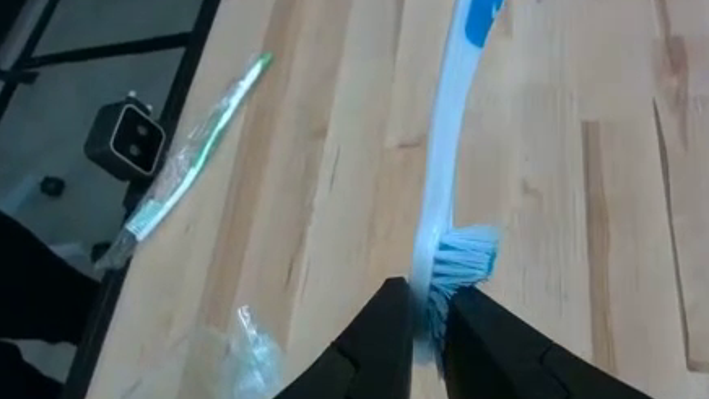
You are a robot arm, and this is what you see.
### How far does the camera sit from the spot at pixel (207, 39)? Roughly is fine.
About 50 cm from the camera.

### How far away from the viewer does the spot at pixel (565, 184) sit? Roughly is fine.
About 32 cm.

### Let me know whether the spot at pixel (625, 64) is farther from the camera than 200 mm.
Yes.

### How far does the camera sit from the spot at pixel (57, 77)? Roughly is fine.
Approximately 211 cm.

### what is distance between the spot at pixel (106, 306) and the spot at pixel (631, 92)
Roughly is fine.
It comes to 39 cm.

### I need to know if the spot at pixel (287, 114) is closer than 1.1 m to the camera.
Yes.

